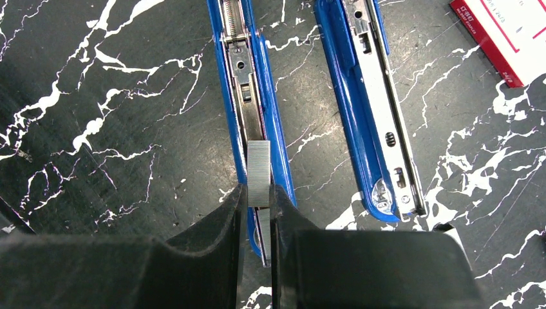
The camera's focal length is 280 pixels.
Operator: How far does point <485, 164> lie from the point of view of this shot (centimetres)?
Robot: 18.9 cm
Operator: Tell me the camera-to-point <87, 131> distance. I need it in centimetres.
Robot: 19.0 cm
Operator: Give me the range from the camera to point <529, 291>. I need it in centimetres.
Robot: 20.4 cm
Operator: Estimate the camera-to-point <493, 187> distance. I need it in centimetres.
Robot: 19.1 cm
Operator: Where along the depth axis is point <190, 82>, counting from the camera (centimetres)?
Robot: 18.4 cm
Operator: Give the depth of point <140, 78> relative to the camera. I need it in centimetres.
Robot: 18.4 cm
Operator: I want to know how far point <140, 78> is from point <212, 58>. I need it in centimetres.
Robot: 5.0 cm
